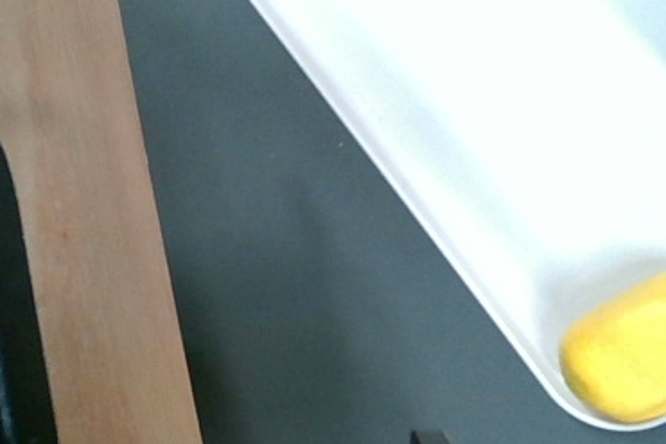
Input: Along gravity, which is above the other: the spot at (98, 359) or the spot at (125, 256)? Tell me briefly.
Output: The spot at (98, 359) is higher.
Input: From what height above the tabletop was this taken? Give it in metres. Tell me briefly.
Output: The camera is at 0.361 m.
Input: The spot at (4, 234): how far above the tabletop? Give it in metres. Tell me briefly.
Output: Its height is 0.261 m.
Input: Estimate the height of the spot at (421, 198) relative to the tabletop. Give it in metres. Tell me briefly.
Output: It's 0.000 m up.
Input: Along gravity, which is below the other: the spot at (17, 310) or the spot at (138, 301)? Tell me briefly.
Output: It's the spot at (138, 301).
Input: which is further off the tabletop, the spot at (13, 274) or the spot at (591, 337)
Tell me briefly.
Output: It's the spot at (13, 274).
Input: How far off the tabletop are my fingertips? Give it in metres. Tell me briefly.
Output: The tips are 0.233 m up.
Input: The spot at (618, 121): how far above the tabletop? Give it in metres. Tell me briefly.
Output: Its height is 0.000 m.
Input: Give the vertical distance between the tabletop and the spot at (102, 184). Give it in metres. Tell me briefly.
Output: Its height is 0.167 m.
